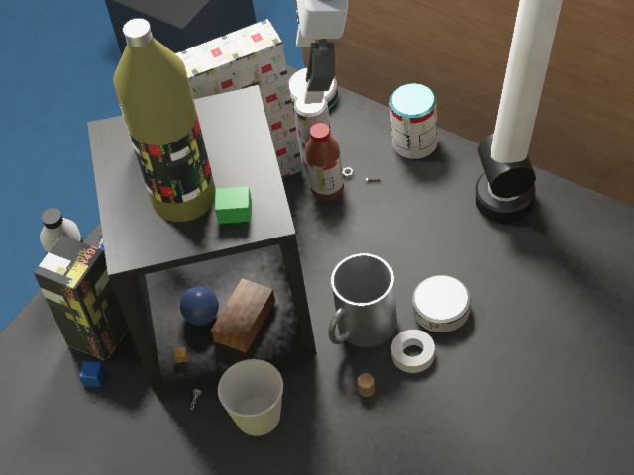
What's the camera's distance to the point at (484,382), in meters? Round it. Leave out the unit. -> 1.9
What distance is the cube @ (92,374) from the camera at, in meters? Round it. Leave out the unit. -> 1.9
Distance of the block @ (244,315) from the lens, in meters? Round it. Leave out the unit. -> 1.9
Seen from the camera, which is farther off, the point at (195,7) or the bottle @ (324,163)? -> point at (195,7)
